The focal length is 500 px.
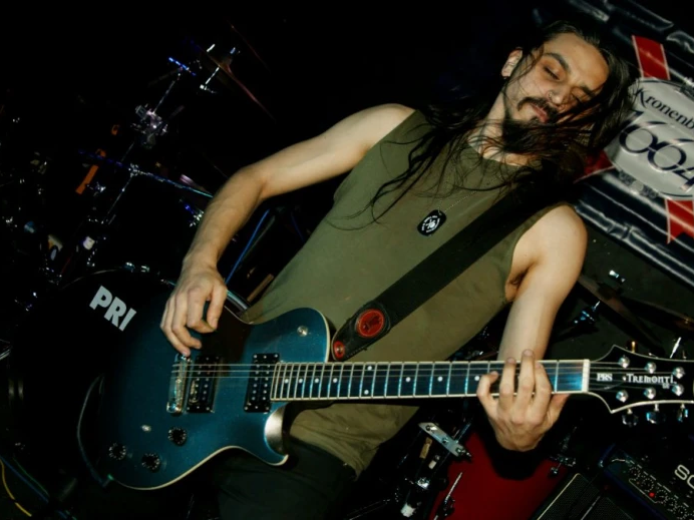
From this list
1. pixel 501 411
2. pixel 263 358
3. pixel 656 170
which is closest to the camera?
pixel 501 411

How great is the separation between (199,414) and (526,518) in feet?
7.68

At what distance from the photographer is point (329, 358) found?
194 centimetres

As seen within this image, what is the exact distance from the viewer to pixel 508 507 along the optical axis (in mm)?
3212

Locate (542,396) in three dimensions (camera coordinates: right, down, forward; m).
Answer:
(0.65, 0.45, 1.66)

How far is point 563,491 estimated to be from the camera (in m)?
3.12

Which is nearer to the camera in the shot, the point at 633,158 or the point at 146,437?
the point at 146,437

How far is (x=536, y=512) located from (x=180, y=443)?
2.37 metres

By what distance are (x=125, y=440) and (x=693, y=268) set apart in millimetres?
4445

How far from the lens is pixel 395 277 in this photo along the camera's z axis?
217cm

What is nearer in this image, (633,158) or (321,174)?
(321,174)

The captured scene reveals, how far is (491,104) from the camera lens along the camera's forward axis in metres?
2.60

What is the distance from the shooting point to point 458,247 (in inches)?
85.4

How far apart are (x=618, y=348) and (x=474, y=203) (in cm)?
87

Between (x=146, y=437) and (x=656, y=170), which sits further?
(x=656, y=170)

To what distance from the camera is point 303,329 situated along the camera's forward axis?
6.50 feet

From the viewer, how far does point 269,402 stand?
1.91 m

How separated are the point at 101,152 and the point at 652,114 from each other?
17.5 ft

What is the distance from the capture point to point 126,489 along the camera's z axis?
227cm

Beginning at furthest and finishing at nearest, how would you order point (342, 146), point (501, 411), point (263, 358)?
1. point (342, 146)
2. point (263, 358)
3. point (501, 411)

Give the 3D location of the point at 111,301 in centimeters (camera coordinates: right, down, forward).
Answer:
(-148, 26, 314)

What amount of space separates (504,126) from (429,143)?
14.1 inches

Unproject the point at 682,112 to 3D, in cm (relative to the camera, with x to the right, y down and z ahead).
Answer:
(275, -121, 411)
